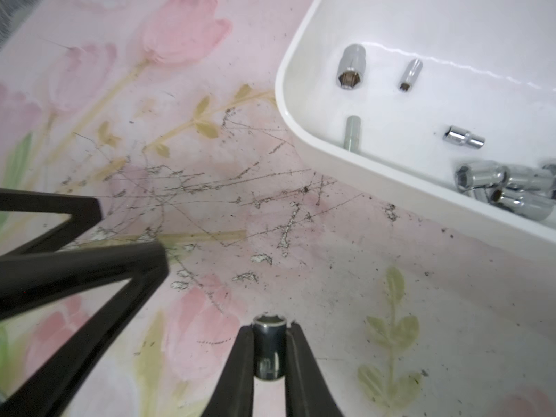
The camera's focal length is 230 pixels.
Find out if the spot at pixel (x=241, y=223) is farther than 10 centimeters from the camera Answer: yes
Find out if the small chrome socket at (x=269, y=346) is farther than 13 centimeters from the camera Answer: no
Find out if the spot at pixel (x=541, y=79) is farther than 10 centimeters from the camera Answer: yes
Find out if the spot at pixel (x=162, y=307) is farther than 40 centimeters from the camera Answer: no
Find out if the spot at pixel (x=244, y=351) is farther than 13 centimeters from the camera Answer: no
